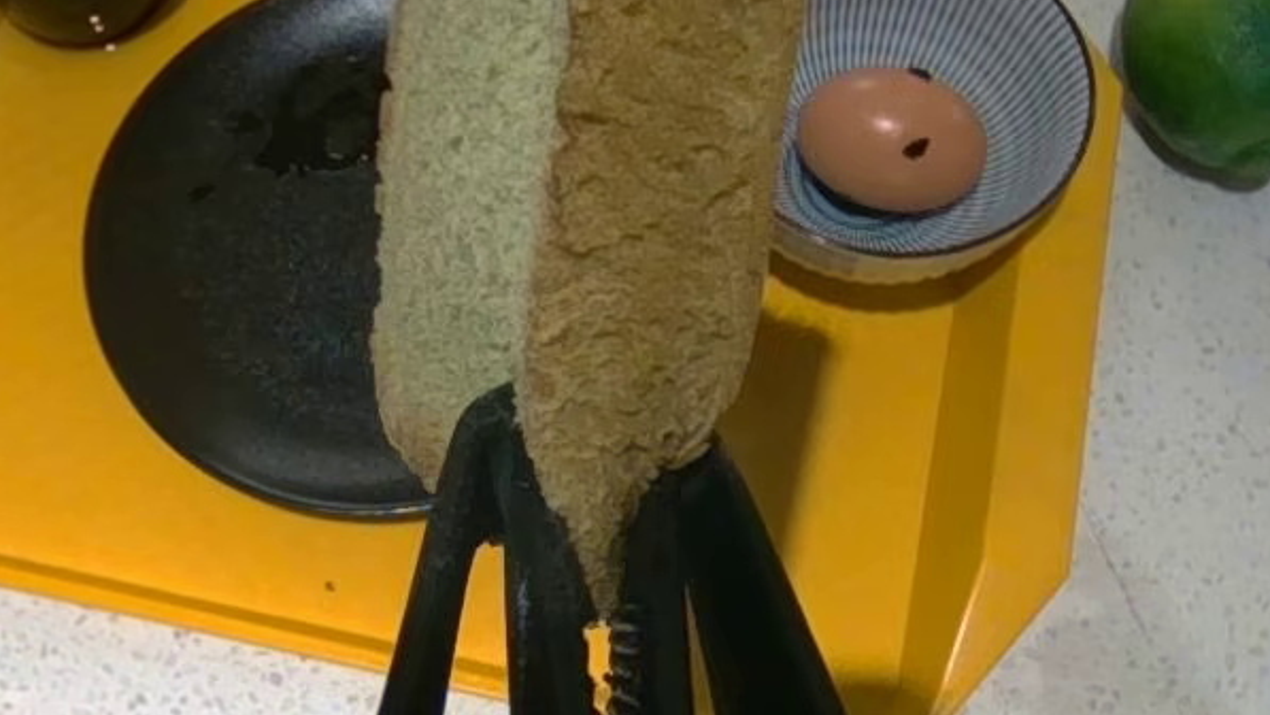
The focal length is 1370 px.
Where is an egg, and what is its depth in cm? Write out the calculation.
Pixel: (892, 139)
Edge pixels: (891, 69), (891, 211)
Span in the image = 211 - 69 = 142 px
Physical span ≈ 4.4 cm
Depth = focal length × physical span / span in the image = 1370 × 4.4 / 142 = 42.5 cm
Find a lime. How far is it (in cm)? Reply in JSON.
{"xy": [1241, 39], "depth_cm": 42.3}
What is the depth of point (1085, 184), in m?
0.435
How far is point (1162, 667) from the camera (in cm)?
41.6
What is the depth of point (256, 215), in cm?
47.7
